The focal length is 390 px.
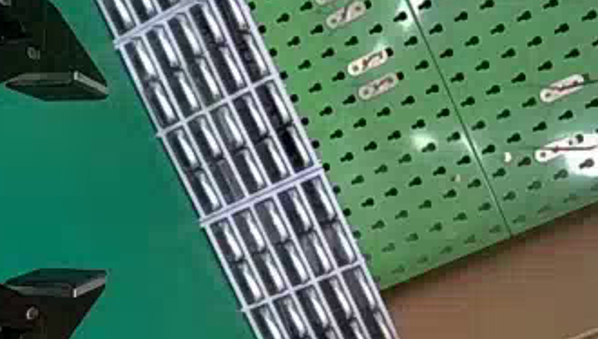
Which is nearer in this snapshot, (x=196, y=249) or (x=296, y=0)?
(x=196, y=249)

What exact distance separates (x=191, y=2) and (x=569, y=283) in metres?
0.74

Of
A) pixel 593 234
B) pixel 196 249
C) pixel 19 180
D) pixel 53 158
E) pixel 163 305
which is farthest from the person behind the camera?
pixel 593 234

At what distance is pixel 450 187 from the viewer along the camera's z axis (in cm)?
77.8

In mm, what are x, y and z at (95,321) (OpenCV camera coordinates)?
(-215, 161, 391)

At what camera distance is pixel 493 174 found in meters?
0.77

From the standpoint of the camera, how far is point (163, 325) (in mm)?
479

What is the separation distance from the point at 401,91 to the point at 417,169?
154 mm

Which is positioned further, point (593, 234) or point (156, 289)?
point (593, 234)

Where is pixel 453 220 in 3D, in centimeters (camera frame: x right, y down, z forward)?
(30.1, 10.0, 78.0)

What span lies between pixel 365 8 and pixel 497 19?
243 millimetres

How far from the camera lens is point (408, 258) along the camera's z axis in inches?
31.04

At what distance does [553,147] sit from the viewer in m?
0.76

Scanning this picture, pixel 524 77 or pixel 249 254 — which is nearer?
pixel 249 254

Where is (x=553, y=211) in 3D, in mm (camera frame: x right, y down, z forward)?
(485, 80, 771)

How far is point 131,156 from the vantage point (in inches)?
21.99

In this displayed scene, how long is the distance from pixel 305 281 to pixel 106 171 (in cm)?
35.2

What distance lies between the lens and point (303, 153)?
0.63 metres

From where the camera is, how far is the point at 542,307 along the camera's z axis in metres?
0.60

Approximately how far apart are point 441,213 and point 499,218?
0.11 m

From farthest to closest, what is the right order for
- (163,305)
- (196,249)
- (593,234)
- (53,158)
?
1. (593,234)
2. (196,249)
3. (163,305)
4. (53,158)

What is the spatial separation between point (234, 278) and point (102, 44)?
0.44m

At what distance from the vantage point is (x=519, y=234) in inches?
32.17
